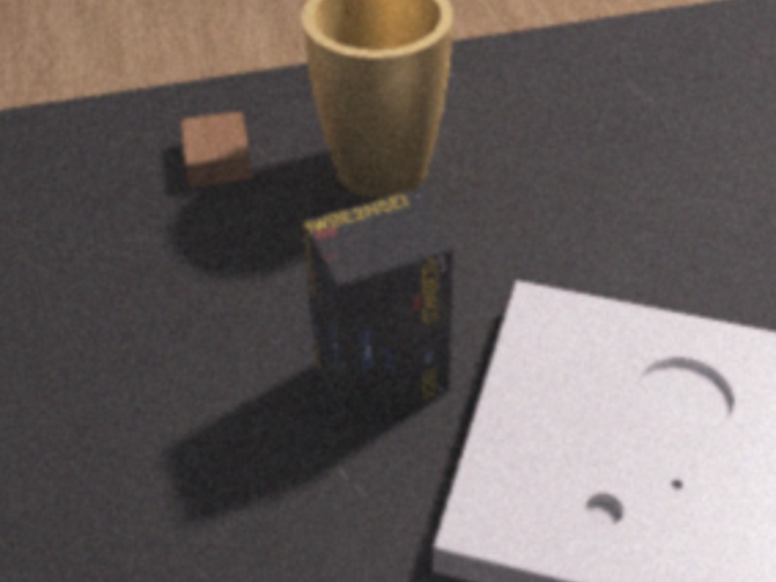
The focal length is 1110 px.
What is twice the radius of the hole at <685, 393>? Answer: 33 millimetres
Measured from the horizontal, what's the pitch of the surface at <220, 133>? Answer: 0°
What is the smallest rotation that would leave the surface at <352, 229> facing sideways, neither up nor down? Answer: 90°
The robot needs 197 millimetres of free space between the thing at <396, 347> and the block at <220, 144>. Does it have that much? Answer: no
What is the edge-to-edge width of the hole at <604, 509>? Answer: 12 millimetres
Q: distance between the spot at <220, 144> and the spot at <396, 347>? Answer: 158 millimetres
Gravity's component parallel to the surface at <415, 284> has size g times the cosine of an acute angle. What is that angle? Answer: 0°
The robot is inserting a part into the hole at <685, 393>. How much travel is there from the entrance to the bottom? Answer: 4 millimetres
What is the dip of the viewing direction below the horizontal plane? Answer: 46°
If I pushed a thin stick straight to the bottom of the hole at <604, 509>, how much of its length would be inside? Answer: 5 millimetres
